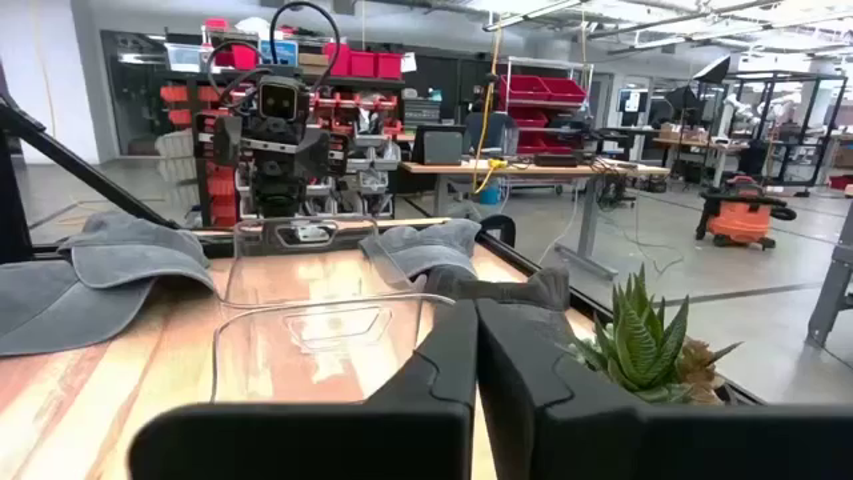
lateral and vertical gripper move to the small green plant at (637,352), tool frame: 133 millimetres right; 117 millimetres down.
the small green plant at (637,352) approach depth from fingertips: 151 millimetres.
